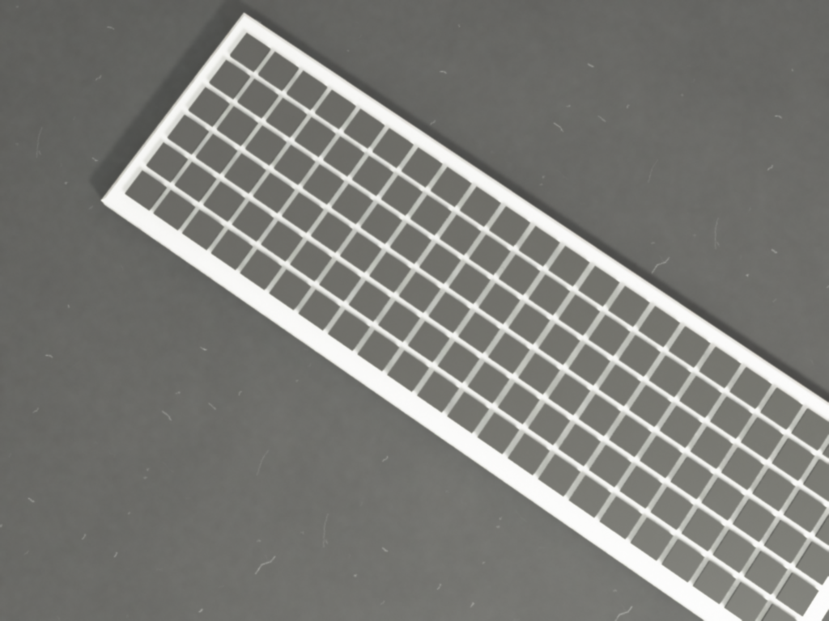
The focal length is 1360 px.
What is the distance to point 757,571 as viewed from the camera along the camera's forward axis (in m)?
0.69

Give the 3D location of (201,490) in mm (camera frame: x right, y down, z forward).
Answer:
(-112, 95, 715)

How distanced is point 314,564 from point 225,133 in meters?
0.23

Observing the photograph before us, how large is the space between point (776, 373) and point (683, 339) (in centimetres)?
5.2

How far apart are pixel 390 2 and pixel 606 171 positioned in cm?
15.4

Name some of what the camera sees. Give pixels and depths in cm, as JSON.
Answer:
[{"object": "keyboard", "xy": [494, 328], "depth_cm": 71.4}]

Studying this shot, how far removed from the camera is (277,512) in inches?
28.06

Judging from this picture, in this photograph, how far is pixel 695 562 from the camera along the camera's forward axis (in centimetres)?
69.3

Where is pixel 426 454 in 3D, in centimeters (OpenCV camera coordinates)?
(0.6, 7.6, 71.9)

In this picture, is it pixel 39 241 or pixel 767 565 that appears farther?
pixel 39 241

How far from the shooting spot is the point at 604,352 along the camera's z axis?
0.71 meters

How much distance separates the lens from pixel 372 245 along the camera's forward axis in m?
0.72

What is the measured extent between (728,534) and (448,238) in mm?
211

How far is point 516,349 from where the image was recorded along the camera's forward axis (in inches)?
28.02

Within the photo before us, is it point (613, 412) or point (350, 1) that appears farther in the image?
point (350, 1)

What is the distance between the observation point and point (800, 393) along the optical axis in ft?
2.33

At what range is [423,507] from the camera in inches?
28.10
